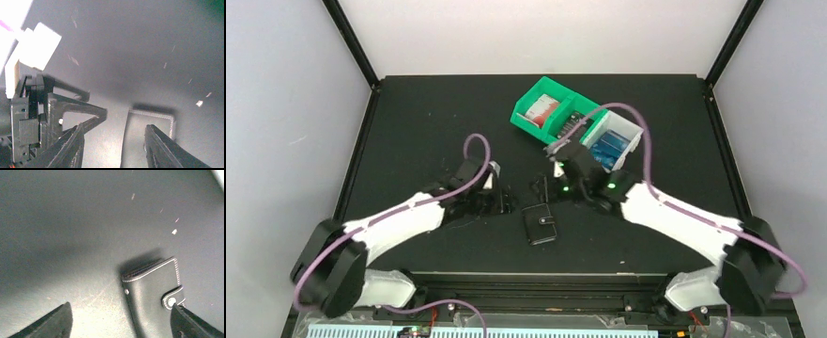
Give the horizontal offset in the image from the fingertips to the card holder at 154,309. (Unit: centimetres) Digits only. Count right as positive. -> +3.8
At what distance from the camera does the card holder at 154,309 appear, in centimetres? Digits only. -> 17.2
